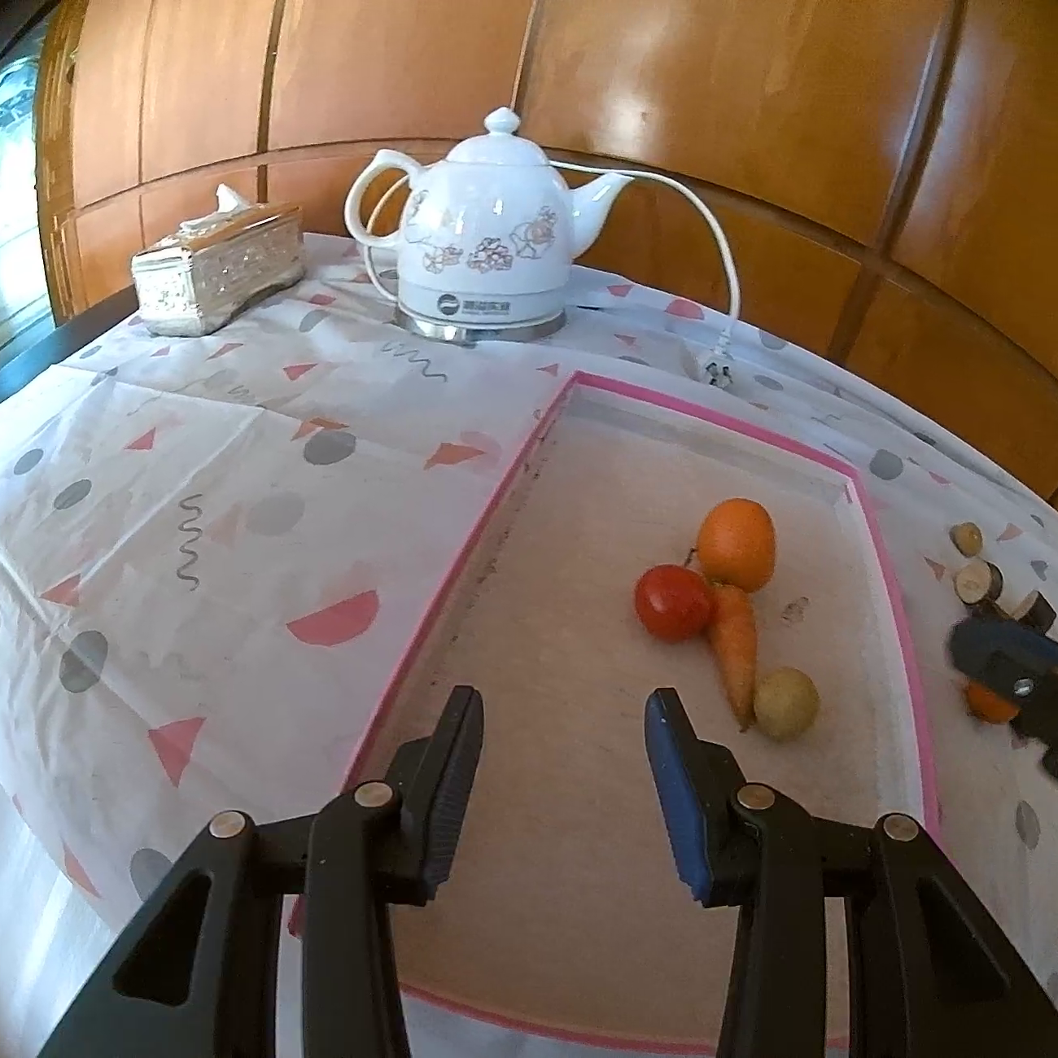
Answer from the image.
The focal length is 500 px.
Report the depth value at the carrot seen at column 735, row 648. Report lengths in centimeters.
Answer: 17.9 centimeters
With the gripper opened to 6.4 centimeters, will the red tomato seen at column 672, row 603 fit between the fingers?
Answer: yes
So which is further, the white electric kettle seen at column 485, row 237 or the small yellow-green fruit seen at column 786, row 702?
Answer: the white electric kettle
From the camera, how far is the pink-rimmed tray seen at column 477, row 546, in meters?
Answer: 0.183 meters
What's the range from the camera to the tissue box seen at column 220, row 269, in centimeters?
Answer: 31.9 centimeters
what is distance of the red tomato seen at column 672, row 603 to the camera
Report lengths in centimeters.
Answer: 18.0 centimeters
